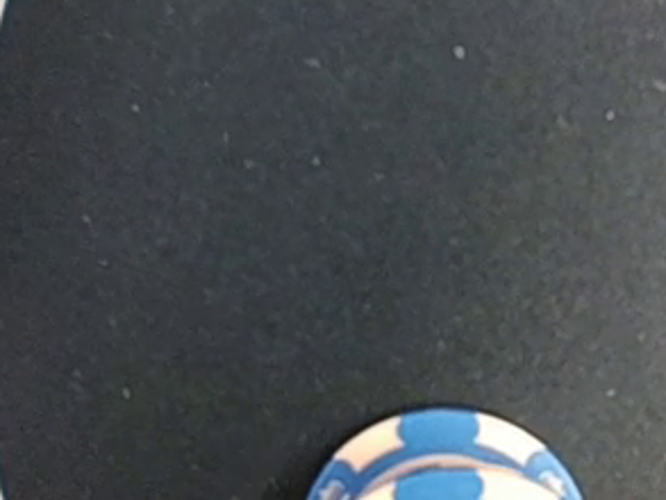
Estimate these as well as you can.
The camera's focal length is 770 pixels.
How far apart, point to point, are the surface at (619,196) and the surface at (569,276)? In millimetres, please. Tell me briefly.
~13 mm
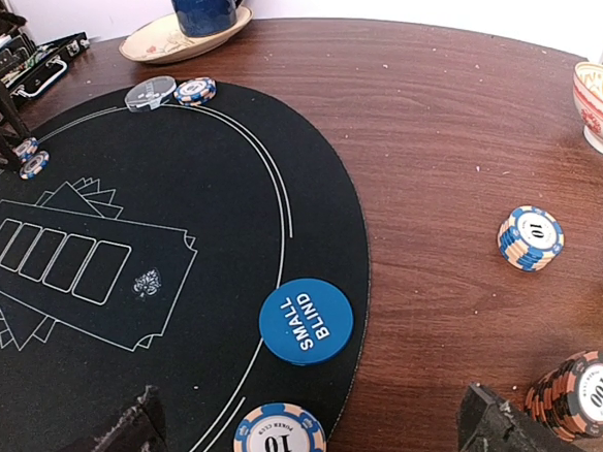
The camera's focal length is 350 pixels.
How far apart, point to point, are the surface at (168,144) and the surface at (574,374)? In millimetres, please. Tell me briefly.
~321 mm
